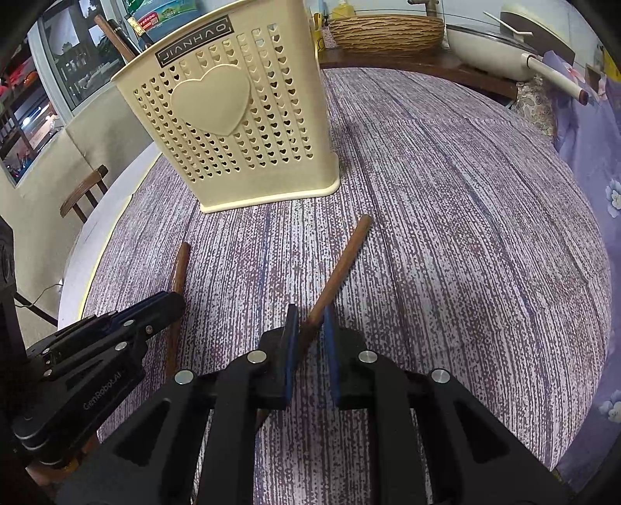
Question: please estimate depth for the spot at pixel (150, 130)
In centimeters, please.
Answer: Looks like 13.2cm.

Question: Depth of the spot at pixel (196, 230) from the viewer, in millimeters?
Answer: Around 198mm.

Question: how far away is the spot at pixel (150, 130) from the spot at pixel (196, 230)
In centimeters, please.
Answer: It comes to 9.9cm.

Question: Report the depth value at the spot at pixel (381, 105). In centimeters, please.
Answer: 27.7cm.

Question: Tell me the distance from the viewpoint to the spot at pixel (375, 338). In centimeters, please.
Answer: 11.7cm or so.

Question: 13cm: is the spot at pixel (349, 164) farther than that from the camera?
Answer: Yes.

